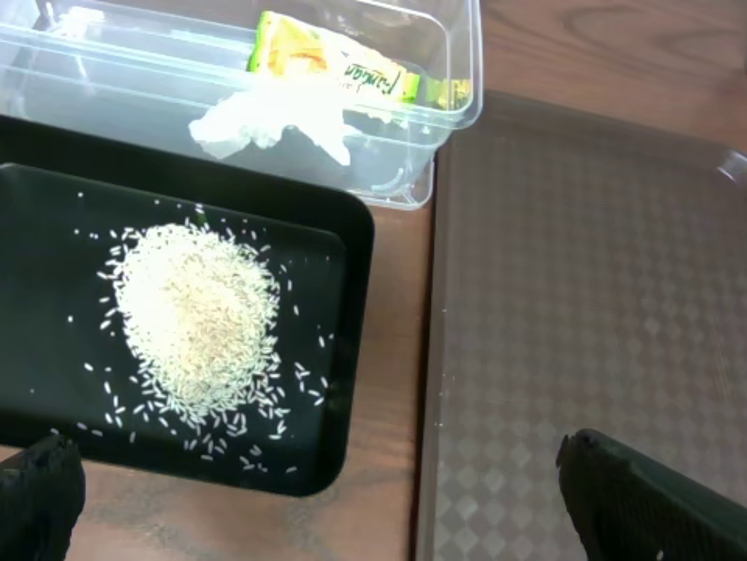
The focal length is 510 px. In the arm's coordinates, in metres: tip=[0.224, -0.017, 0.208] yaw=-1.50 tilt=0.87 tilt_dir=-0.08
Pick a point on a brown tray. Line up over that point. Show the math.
Brown tray: at (620, 306)
Going straight down, the gripper lands at: (251, 482)
Error right in the image ≈ 0.267 m
Error up in the image ≈ 0.125 m
Image right, in the arm's axes = (cos(yaw), sin(yaw)) = (cos(-1.50), sin(-1.50)) = (0.071, -0.997)
Image up, in the arm's axes = (-sin(yaw), cos(yaw)) = (0.997, 0.071)
Move = error right * image right + error up * image up = 0.267 * (0.071, -0.997) + 0.125 * (0.997, 0.071) = (0.144, -0.257) m
Goal = tip + move = (0.224, -0.017) + (0.144, -0.257) = (0.368, -0.274) m
Length of the move = sqrt(0.144^2 + (-0.257)^2) = 0.295 m
Lined up before moving (within 0.02 m)? 0.295 >= 0.02, so no
